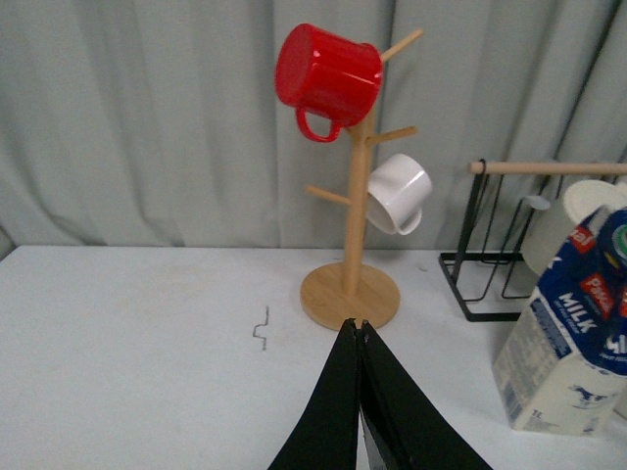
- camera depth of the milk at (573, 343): 0.294 metres
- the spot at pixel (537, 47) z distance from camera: 0.423 metres
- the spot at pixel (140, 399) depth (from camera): 0.376 metres
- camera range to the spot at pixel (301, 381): 0.395 metres
